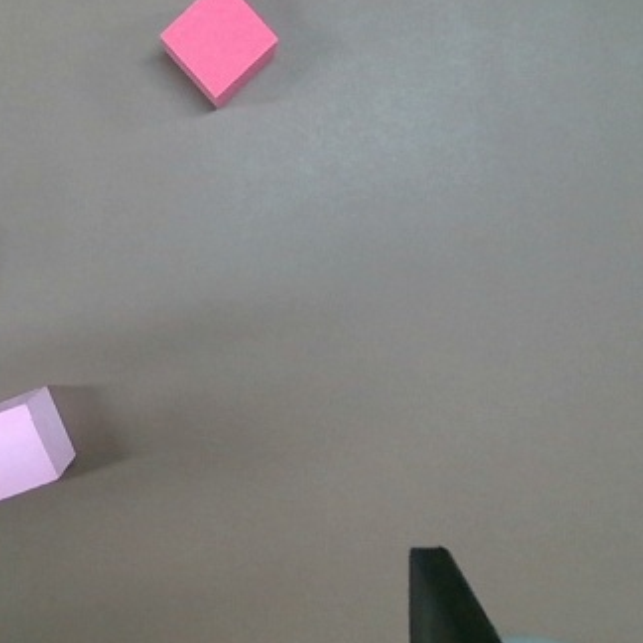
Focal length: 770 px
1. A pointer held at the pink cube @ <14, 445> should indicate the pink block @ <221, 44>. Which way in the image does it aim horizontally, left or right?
right
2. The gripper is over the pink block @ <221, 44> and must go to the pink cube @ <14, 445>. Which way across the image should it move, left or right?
left
